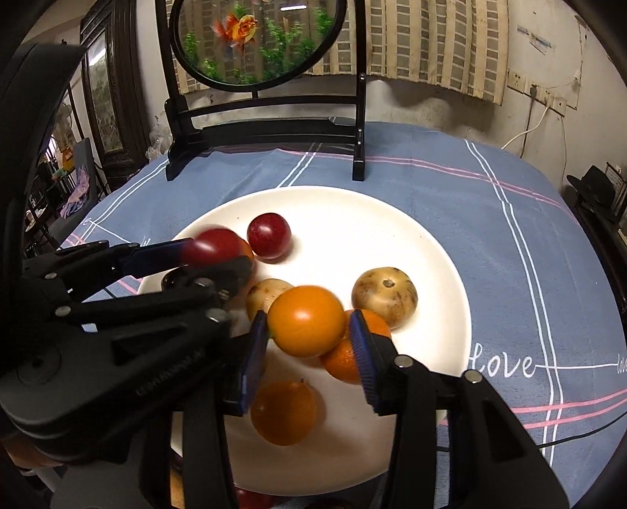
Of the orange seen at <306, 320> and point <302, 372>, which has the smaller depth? The orange seen at <306, 320>
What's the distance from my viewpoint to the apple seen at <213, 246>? About 145 mm
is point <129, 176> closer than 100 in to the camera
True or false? True
